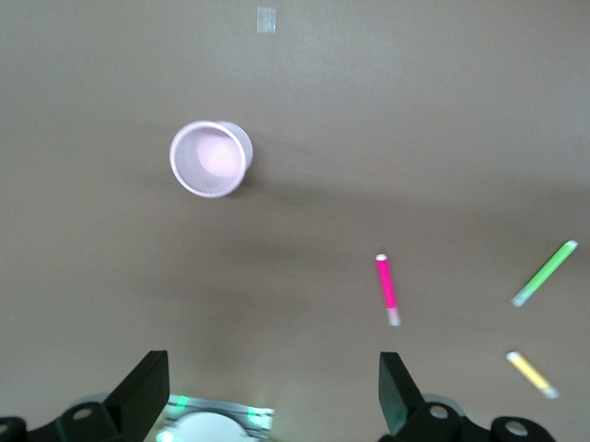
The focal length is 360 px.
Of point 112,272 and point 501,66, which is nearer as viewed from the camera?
point 501,66

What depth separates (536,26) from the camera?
465 millimetres

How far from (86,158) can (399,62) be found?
467 millimetres

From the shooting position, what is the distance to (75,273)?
0.58m

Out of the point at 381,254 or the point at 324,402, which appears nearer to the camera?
the point at 381,254

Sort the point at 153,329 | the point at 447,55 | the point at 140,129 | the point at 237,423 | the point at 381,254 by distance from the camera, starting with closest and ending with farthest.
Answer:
the point at 447,55
the point at 140,129
the point at 381,254
the point at 153,329
the point at 237,423

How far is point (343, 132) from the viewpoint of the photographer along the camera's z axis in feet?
1.67

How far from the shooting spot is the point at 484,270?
579 millimetres

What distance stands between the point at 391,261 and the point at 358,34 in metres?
0.34

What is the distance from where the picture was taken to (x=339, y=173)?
20.81 inches

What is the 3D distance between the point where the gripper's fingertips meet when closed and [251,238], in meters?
0.41

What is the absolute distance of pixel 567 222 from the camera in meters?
0.55

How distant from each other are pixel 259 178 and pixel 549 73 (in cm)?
42.7

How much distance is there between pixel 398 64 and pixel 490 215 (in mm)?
268

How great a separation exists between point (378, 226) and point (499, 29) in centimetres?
30.9

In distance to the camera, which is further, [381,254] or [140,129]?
[381,254]

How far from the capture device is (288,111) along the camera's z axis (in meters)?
0.50

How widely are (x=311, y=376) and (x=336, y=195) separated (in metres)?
0.34

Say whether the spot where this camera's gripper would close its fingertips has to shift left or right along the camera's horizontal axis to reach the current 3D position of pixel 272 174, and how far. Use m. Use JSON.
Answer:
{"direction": "left", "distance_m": 0.027}

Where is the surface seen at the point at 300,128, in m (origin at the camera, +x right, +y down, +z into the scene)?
(0.004, -0.137, 0.508)

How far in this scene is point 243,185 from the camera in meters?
0.54

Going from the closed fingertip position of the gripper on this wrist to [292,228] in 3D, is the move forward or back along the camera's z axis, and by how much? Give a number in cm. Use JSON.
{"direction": "forward", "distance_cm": 39.3}

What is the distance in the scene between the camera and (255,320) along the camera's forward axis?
2.004ft

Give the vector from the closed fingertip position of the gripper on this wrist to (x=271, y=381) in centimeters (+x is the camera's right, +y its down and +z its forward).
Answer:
(-3.8, 22.5, 48.8)

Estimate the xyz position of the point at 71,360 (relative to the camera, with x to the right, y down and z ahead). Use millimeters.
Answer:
(-408, 244, 637)

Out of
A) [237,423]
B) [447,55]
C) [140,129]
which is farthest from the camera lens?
[237,423]

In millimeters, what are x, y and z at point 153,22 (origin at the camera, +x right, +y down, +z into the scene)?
(-189, -266, 464)
